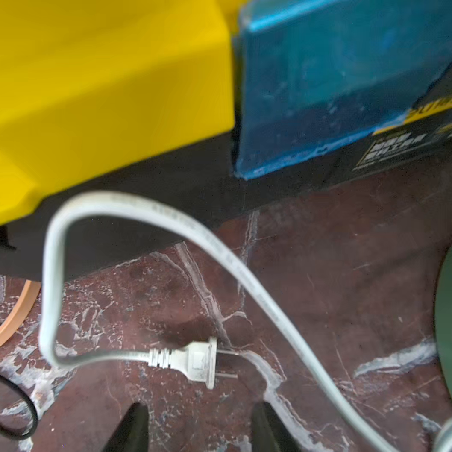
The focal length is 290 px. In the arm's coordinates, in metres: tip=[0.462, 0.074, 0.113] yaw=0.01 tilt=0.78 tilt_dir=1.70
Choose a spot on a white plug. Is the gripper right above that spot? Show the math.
White plug: pixel (195, 358)
Where the gripper would land: (216, 386)
Gap right in the image ~ -0.012 m
Gap up in the image ~ 0.016 m
Image right, in the arm's axes = (cos(yaw), sin(yaw)) = (cos(0.01), sin(0.01)) = (1.000, 0.010)
Image up, in the arm's axes = (-sin(yaw), cos(yaw)) = (-0.010, 1.000)
Move = gap right * image right + gap up * image up = -0.012 * (1.000, 0.010) + 0.016 * (-0.010, 1.000) = (-0.012, 0.016) m
Goal = tip + move = (0.462, 0.074) + (-0.012, 0.016) = (0.450, 0.090) m
Length of the move = sqrt((-0.012)**2 + 0.016**2) = 0.02000 m
Lined up (within 0.02 m)? 0.02000 >= 0.02, so no
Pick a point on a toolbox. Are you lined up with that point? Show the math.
Toolbox: pixel (8, 101)
Where the gripper would land: (216, 386)
Gap right in the image ~ -0.032 m
Gap up in the image ~ 0.063 m
Image right, in the arm's axes = (cos(yaw), sin(yaw)) = (cos(0.01), sin(0.01)) = (1.000, 0.010)
Image up, in the arm's axes = (-sin(yaw), cos(yaw)) = (-0.010, 1.000)
Move = gap right * image right + gap up * image up = -0.032 * (1.000, 0.010) + 0.063 * (-0.010, 1.000) = (-0.033, 0.063) m
Goal = tip + move = (0.462, 0.074) + (-0.033, 0.063) = (0.429, 0.137) m
Length of the move = sqrt((-0.033)**2 + 0.063**2) = 0.071 m
Lined up (within 0.02 m)? 0.071 >= 0.02, so no
